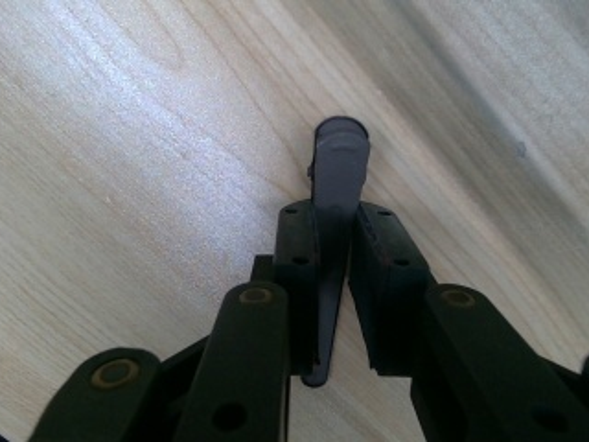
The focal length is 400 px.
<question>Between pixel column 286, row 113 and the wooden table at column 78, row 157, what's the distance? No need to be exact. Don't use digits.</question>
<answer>two inches</answer>
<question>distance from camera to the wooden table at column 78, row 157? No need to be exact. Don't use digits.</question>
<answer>four inches</answer>
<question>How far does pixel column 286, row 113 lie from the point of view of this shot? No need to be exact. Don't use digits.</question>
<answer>four inches</answer>
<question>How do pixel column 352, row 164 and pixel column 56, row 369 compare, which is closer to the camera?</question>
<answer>pixel column 352, row 164</answer>
